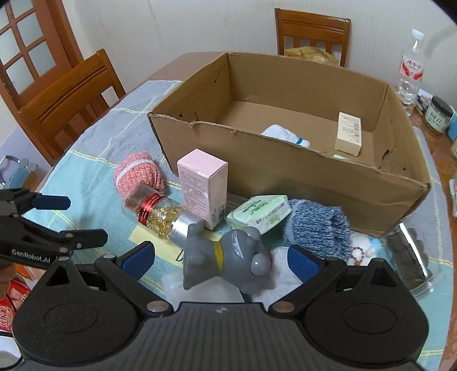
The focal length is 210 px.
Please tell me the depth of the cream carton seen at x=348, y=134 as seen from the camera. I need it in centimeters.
Somewhere near 27.2 cm.

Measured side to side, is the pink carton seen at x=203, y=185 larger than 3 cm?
Yes

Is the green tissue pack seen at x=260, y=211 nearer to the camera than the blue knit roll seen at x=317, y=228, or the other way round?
Pretty sure it's the blue knit roll.

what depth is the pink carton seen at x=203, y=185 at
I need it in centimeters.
Depth: 18.9 cm.

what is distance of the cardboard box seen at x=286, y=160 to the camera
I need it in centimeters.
The depth is 17.1 cm.

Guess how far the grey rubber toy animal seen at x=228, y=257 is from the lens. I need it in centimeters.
It's 14.5 cm away.

